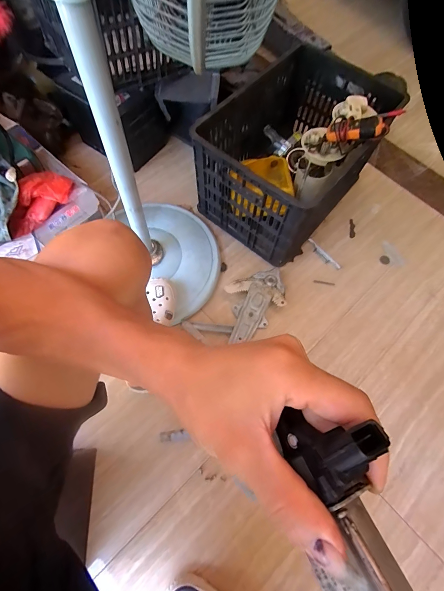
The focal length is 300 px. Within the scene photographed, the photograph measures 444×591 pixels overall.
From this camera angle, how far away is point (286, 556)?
598mm

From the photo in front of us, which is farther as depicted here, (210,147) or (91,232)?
(210,147)

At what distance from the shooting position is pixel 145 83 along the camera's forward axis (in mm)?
763

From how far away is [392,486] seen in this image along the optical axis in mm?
652

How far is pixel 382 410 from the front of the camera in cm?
71.4

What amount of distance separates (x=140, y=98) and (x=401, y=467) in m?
1.119

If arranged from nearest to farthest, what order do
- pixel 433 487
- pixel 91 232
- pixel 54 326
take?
pixel 54 326 < pixel 91 232 < pixel 433 487

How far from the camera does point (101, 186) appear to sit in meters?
0.929

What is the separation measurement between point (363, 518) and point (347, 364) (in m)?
0.654

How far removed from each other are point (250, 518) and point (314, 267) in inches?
24.62

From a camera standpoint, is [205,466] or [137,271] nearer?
[137,271]

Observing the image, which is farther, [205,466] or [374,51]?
[374,51]

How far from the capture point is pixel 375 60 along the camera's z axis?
3.868 ft

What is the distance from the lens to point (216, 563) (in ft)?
1.940

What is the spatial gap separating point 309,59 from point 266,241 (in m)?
0.509

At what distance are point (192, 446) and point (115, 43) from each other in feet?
3.077

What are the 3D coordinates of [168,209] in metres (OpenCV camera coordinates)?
(-0.155, -0.251, 0.865)

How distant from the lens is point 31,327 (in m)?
0.221

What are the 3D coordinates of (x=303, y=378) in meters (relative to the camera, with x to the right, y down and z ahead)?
(0.040, 0.041, 0.146)

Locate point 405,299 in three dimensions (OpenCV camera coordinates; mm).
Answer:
(506, 12, 819)

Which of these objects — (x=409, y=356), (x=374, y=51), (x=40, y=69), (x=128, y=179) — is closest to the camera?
(x=128, y=179)

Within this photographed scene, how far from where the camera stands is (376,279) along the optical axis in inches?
32.97

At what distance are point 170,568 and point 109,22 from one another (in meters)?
1.123
